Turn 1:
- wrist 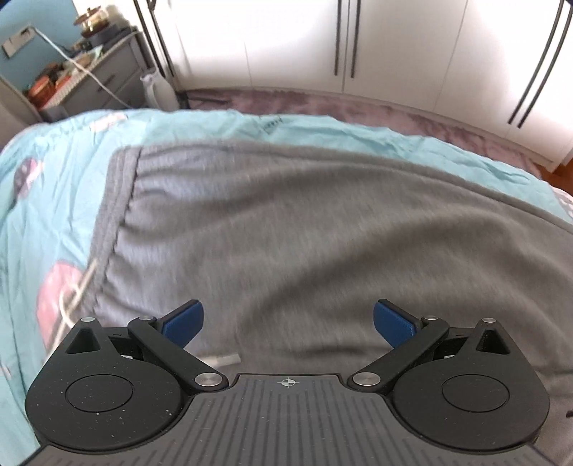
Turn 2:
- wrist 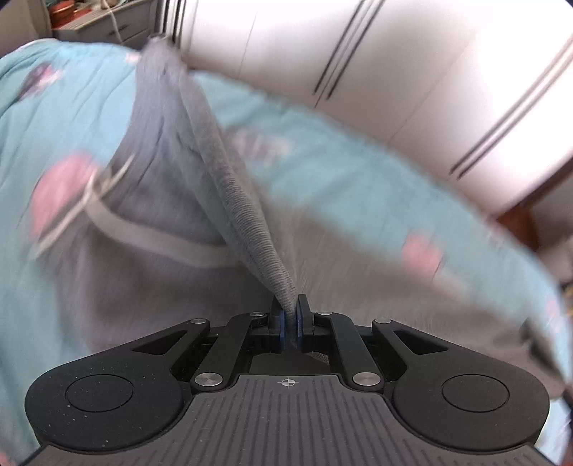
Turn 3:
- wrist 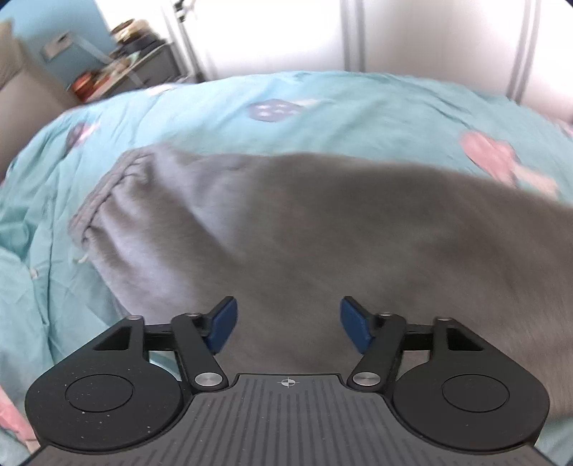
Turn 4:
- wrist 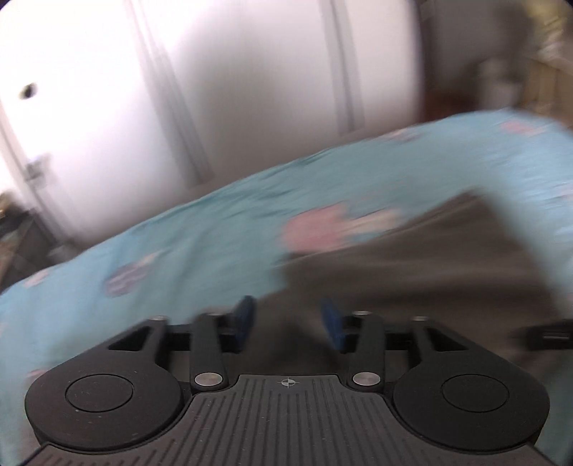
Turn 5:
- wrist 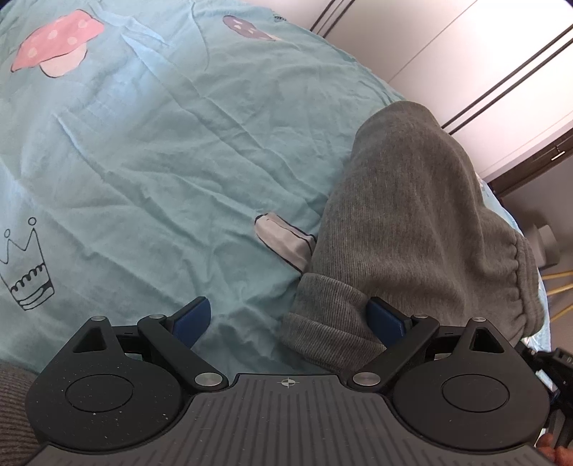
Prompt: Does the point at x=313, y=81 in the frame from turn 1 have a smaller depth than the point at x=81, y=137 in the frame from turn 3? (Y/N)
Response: N.

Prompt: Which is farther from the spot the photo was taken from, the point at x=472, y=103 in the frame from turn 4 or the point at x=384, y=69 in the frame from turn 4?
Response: The point at x=472, y=103 in the frame from turn 4.

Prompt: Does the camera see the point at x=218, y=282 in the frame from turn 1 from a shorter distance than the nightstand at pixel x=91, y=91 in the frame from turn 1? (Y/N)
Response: Y.

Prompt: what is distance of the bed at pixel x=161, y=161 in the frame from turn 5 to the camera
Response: 20.0cm.

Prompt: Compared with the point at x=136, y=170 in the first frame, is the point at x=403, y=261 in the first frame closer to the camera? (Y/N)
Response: Y.

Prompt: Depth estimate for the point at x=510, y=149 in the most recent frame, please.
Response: 117.5cm.

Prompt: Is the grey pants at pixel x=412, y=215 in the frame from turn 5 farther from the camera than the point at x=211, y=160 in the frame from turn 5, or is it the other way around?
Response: The point at x=211, y=160 in the frame from turn 5.

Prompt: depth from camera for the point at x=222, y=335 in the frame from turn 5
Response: 16.3cm.

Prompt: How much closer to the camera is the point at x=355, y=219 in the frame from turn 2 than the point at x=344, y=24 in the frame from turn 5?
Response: 59.9cm.

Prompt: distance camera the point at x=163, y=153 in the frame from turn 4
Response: 128.7cm.

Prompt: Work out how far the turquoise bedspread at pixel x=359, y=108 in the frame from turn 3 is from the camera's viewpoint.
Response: 37.1cm.

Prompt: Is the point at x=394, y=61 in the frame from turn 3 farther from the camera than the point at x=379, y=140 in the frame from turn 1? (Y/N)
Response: Y.

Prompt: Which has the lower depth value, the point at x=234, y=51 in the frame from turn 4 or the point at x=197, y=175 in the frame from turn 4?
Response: The point at x=234, y=51 in the frame from turn 4.

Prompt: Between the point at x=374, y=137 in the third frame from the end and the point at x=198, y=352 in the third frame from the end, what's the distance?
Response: 33.3cm.

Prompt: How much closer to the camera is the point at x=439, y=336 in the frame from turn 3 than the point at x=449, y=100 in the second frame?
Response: 99.2cm.

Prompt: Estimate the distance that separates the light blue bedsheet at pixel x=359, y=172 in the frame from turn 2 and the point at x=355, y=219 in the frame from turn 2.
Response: 11.5cm.

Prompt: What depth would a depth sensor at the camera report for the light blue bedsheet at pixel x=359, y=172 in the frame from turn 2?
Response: 46.5cm.

